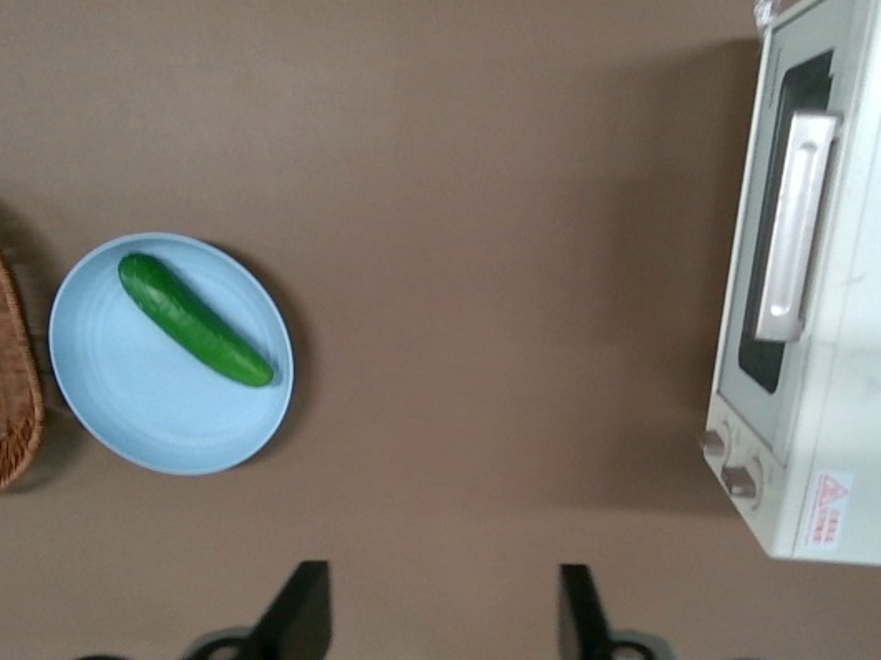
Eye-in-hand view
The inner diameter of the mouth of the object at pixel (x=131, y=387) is 0.212 meters.
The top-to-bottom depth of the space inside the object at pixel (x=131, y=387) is 0.020 meters.
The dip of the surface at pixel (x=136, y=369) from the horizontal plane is 2 deg.
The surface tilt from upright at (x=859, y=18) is 4 deg.
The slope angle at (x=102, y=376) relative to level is 22 deg.
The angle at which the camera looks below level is 76 deg.
